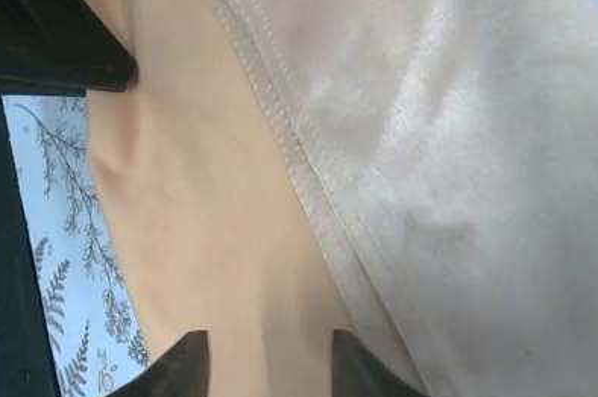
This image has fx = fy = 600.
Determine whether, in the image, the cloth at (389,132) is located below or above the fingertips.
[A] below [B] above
B
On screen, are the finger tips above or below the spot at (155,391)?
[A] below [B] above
B
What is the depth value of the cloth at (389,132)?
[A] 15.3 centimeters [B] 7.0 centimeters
A
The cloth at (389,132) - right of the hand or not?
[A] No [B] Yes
B
